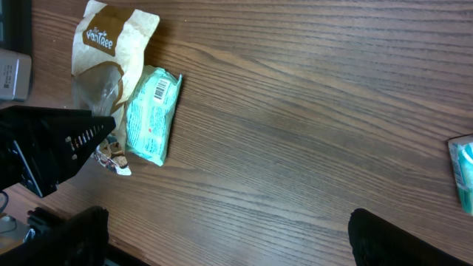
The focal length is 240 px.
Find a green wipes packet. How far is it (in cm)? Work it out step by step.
Position in the image: (151, 103)
Edges: (141, 156), (159, 68)
Size in the image = √((159 - 141)² + (156 - 68)²) = 90 px
Physical size ≈ 12.5 cm
Distance from the camera = focal length · physical size / size in the image = 240 · 12.5 / 90 = 33.3 cm
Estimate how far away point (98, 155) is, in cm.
31.4
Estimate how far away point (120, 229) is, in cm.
41.4
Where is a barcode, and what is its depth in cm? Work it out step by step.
Position in the image: (163, 83)
Edges: (157, 99), (164, 80)
Size in the image = √((164 - 157)² + (99 - 80)²) = 20 px
Physical size ≈ 2.6 cm
Distance from the camera = focal length · physical size / size in the image = 240 · 2.6 / 20 = 31.2 cm
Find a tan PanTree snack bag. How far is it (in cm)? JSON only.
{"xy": [115, 29], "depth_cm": 29.7}
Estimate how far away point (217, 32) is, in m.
0.294
